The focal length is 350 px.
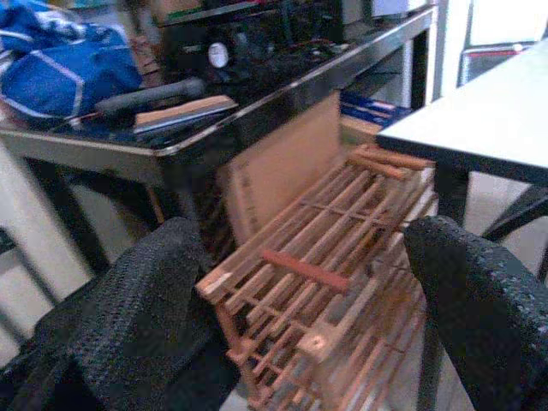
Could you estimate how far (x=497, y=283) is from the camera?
2.60 inches

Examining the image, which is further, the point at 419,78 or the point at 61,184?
the point at 419,78

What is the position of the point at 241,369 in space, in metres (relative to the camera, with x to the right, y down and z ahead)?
(-0.069, 0.327, 0.685)

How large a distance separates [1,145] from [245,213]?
2.179 ft

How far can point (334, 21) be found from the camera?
2.710 ft

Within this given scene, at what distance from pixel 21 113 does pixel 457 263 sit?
87.3cm

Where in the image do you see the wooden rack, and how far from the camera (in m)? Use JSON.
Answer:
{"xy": [334, 283], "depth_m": 0.502}

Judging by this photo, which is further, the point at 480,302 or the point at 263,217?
the point at 263,217

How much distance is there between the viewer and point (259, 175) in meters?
0.678

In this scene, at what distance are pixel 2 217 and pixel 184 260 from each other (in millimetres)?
1062

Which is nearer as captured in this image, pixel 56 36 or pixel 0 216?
pixel 56 36

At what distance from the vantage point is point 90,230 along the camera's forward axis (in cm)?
104.3

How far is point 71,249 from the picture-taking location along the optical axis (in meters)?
1.038

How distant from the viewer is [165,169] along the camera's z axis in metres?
0.495

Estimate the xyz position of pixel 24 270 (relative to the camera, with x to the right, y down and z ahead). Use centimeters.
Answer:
(-68.2, 18.0, 93.8)

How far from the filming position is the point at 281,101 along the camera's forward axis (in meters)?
0.650

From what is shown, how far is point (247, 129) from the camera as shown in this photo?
1.937 ft

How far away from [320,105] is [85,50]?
1.685ft
